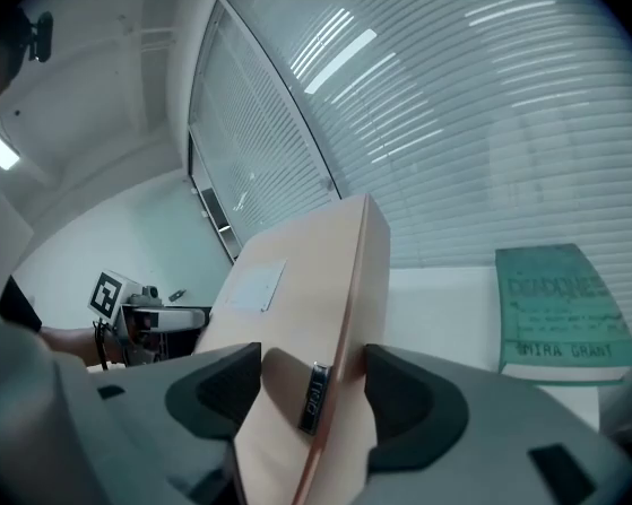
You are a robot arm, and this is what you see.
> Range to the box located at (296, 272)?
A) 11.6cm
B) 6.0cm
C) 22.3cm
A
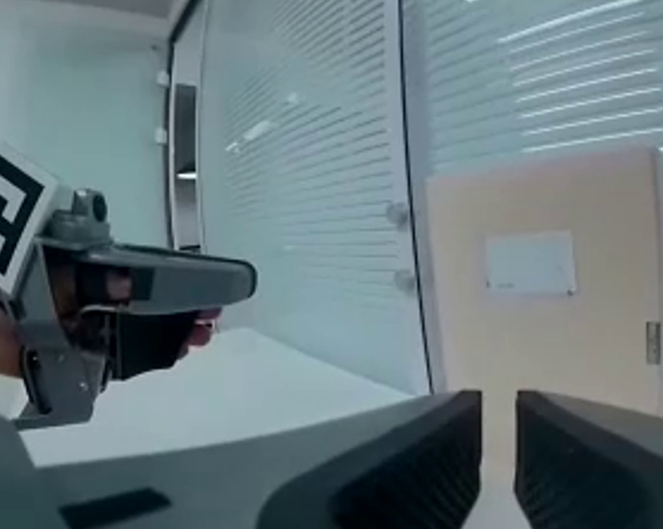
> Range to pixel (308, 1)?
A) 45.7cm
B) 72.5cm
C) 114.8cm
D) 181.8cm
B
